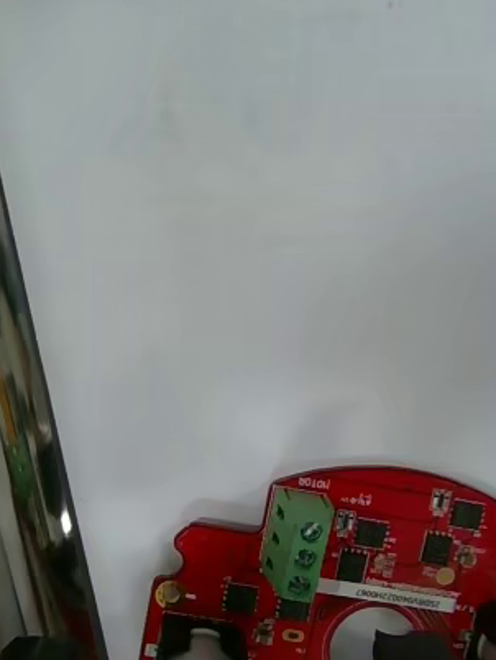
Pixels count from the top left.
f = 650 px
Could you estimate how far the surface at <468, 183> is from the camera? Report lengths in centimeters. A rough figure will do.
12 cm
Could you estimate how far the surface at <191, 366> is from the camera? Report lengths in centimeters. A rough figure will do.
12 cm
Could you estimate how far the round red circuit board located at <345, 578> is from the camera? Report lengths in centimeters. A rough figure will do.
12 cm
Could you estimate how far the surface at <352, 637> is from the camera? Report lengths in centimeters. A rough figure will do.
13 cm
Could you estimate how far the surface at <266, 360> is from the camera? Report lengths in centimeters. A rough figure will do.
12 cm
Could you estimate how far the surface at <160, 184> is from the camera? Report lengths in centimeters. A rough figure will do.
11 cm
